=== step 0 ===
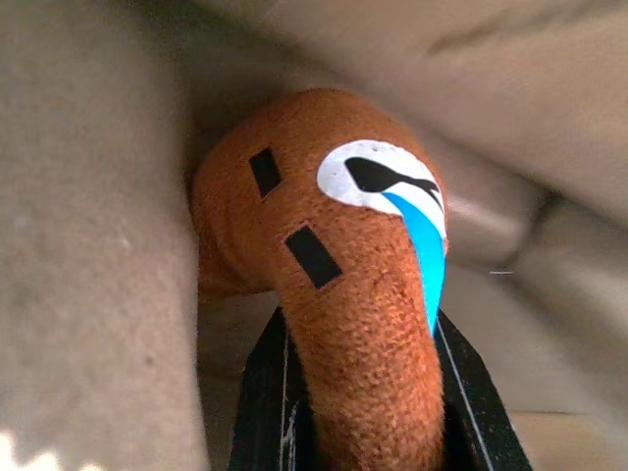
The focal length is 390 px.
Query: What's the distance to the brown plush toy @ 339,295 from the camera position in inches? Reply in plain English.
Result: Approximately 2.4 inches.
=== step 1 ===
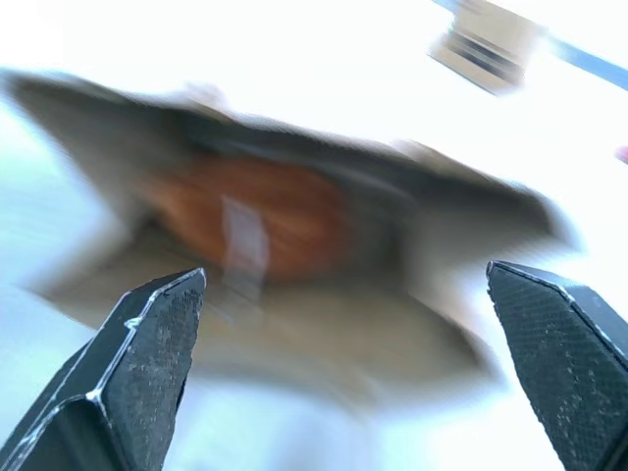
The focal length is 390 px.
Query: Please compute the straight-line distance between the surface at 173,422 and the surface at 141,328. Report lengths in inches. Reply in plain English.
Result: Looks like 0.9 inches.
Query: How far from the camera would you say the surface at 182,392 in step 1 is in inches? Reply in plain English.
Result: The surface at 182,392 in step 1 sits about 3.3 inches away.
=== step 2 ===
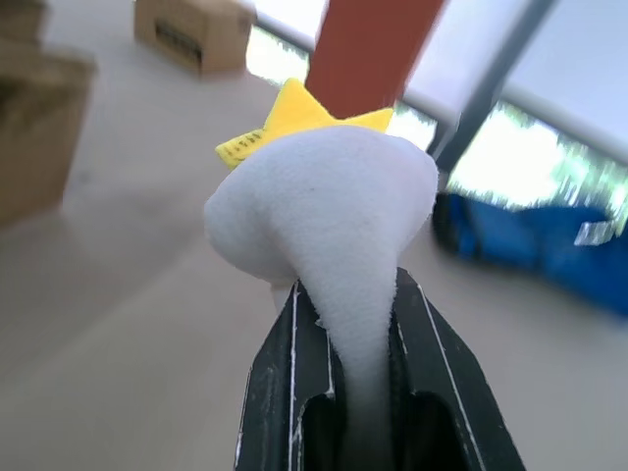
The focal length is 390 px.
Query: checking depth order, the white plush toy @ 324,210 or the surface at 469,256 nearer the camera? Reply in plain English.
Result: The white plush toy @ 324,210 sits closer.
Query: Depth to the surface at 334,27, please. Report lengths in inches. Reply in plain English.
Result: Maybe 17.6 inches.
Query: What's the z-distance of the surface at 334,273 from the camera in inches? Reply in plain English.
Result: It's roughly 2.6 inches from the lens.
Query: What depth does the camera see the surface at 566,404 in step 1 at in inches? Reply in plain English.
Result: Looks like 2.7 inches.
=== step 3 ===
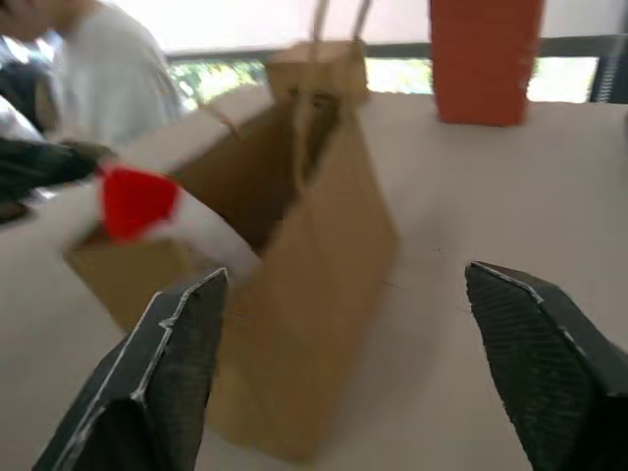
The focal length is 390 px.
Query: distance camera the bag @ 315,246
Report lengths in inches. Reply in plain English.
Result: Its depth is about 8.6 inches.
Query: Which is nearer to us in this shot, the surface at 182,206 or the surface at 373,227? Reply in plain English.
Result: The surface at 182,206 is closer to the camera.
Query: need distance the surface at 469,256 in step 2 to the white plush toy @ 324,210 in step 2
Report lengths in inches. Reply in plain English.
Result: Straight line: 14.7 inches.
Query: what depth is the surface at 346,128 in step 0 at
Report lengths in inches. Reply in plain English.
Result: Its depth is about 3.2 inches.
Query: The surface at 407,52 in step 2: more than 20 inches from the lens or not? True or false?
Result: false
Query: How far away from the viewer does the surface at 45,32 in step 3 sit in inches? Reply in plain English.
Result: Roughly 30.9 inches.
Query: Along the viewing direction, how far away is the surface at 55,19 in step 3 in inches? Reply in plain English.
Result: 30.8 inches.
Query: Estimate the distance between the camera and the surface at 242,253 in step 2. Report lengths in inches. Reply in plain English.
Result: Estimated at 3.5 inches.
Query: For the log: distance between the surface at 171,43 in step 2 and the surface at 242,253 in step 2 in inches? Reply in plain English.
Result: Straight line: 22.0 inches.
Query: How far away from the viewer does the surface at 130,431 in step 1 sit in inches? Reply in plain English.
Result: 2.4 inches from the camera.
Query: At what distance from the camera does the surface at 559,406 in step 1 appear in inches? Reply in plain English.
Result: Estimated at 2.8 inches.
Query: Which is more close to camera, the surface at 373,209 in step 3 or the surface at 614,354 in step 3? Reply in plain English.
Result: The surface at 614,354 in step 3 is closer.
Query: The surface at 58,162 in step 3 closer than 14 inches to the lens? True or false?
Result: true
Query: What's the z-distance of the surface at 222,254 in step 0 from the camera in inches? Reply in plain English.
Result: Its depth is about 3.7 inches.
